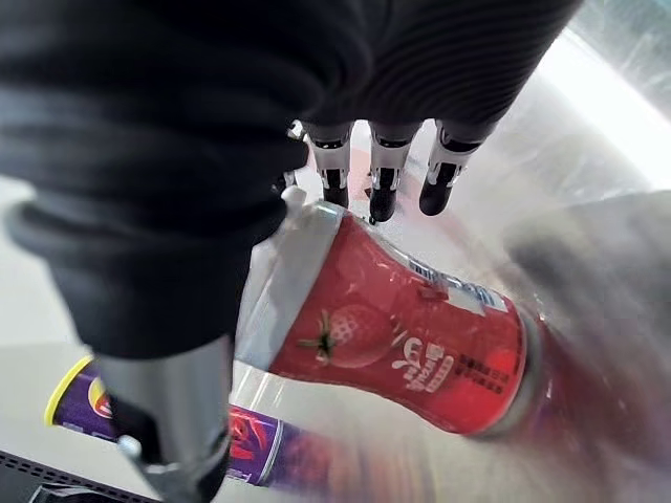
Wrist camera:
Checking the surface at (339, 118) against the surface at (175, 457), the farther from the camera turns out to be the surface at (339, 118).
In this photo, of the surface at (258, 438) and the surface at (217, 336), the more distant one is the surface at (258, 438).
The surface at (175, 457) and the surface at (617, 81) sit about 236 millimeters from each other.
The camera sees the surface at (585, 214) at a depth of 147 millimeters.
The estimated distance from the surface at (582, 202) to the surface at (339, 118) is 129 millimeters.
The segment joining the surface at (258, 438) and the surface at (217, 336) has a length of 307 millimeters.
